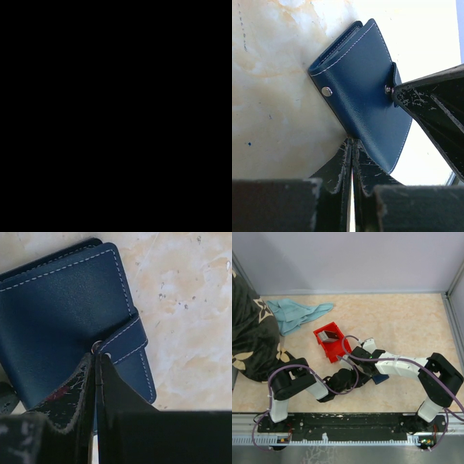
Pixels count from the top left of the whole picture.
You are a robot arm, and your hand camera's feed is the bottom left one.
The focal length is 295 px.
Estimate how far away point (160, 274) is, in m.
0.178
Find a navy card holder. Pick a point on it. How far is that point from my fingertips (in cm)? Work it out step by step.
Where the fingertips would meet: pixel (97, 358), depth ≈ 14.9 cm
Navy card holder: pixel (47, 316), depth ≈ 14.9 cm
Ahead = object depth − fingertip depth = 14.9 − 14.9 = 0.0 cm
Right of the fingertips ≈ -2.5 cm
Down from the fingertips ≈ -2.1 cm
Straight-line distance = √(ahead² + right² + down²) = √(0.0² + (-2.5)² + (-2.1)²) = 3.3 cm
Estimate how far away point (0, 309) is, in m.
0.141
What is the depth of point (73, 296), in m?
0.151
